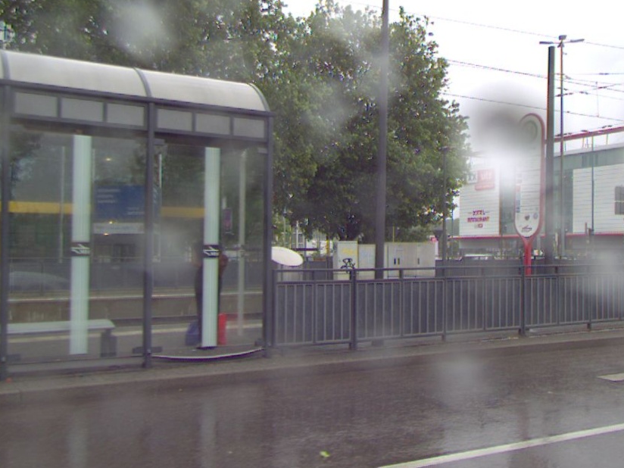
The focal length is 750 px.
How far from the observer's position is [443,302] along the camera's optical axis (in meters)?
9.81

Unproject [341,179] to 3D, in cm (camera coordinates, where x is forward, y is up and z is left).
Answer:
(4525, 319, -185)

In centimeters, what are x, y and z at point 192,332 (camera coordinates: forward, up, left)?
(924, -117, 146)

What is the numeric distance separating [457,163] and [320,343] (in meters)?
40.1

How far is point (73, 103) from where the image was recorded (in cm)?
745

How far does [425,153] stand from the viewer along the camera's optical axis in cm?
4393

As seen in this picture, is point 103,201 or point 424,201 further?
point 424,201

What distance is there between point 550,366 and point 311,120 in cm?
2798

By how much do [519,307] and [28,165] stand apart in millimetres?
6720

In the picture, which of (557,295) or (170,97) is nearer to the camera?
(170,97)

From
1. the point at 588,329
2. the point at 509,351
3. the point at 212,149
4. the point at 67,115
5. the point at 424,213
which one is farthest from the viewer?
the point at 424,213

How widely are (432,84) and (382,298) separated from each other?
38.1 m

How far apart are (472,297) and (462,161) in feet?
128

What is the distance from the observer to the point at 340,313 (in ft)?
29.4

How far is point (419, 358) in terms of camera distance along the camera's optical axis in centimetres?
861

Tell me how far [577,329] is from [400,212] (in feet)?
120

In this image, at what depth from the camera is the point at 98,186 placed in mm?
33763

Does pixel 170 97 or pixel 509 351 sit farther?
pixel 509 351

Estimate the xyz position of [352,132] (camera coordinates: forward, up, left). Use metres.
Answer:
(42.48, 5.59, -2.34)

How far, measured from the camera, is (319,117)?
44.7 m

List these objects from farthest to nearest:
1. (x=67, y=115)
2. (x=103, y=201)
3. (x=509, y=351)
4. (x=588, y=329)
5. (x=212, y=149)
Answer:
(x=103, y=201) → (x=588, y=329) → (x=509, y=351) → (x=212, y=149) → (x=67, y=115)

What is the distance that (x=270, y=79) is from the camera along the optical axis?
43.9m

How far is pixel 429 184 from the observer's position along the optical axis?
146 ft
